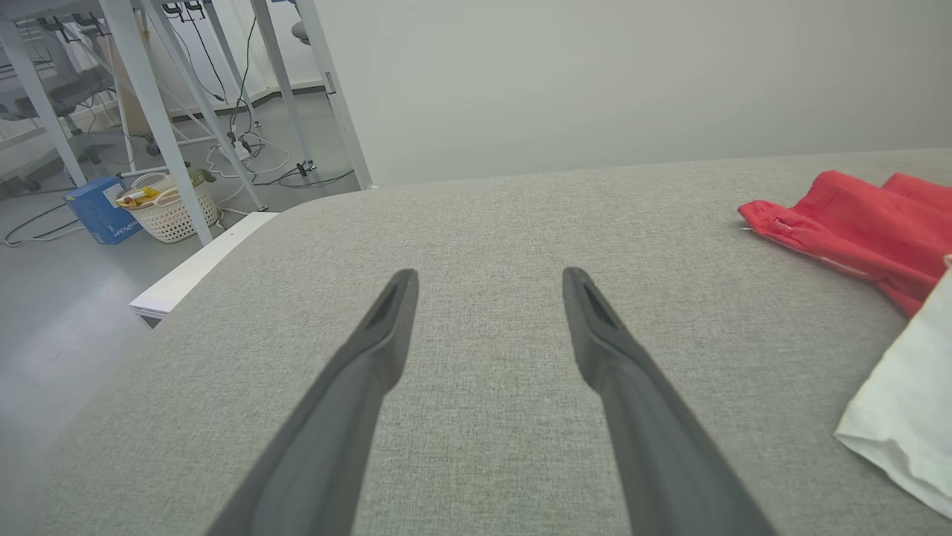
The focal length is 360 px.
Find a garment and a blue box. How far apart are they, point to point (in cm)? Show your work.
Garment: at (855, 222), depth ≈ 23.4 cm
Blue box: at (101, 210), depth ≈ 117.9 cm
Gap in the image plane ≈ 153.0 cm
Depth gap = 117.9 - 23.4 = 94.5 cm
Distance = √(gap in the image plane² + depth gap²) = √(153.0² + 94.5²) = 179.8 cm
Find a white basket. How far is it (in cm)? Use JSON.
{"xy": [172, 211], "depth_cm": 112.0}
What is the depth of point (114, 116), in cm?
224.2
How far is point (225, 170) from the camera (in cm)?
169.0
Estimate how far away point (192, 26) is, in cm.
210.0
